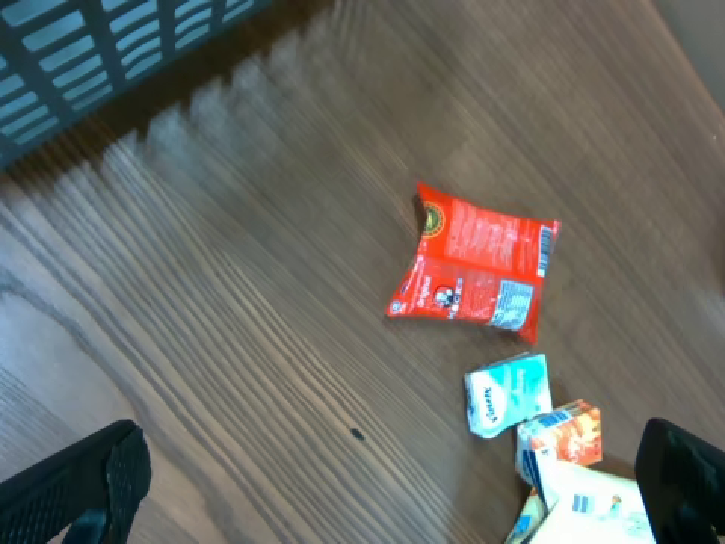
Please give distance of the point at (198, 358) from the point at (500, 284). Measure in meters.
0.236 m.
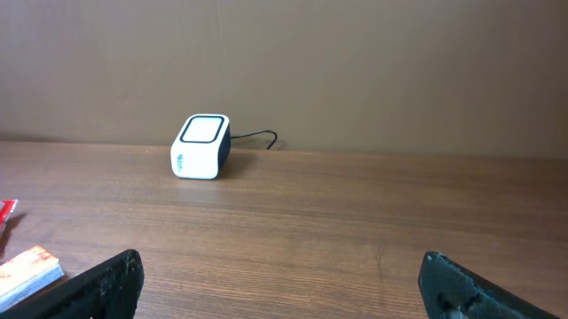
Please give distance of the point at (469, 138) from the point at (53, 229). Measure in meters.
0.734 m.
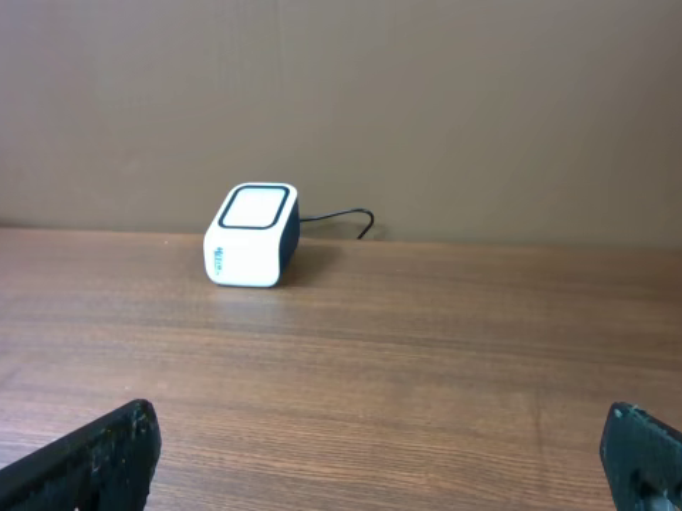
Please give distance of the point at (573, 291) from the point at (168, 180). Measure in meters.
0.556 m.
